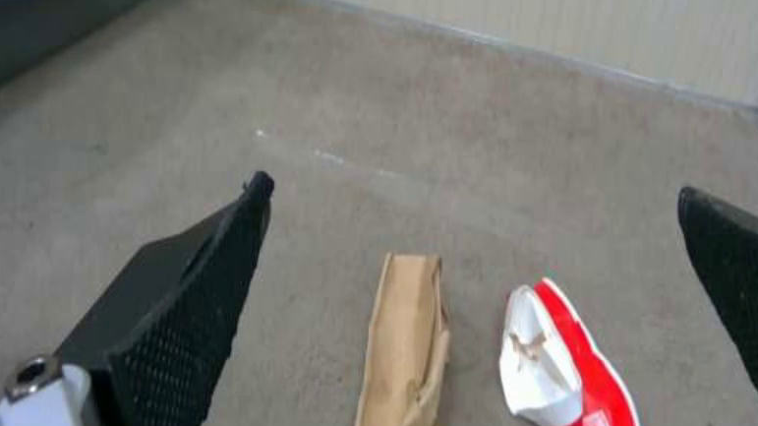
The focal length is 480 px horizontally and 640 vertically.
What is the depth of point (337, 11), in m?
1.013
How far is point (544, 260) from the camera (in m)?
0.603
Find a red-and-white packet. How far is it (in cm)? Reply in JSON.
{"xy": [562, 384], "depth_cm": 43.2}
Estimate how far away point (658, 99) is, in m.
0.918
